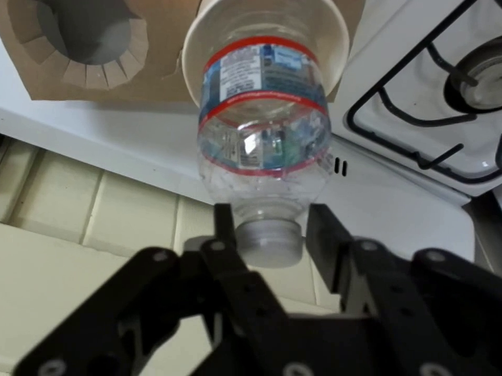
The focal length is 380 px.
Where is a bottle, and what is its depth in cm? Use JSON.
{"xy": [263, 134], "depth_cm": 15.8}
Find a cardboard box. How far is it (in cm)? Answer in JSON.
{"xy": [93, 48], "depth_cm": 25.1}
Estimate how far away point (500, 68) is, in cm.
35.9
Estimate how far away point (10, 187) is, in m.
0.330
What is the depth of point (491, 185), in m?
0.494
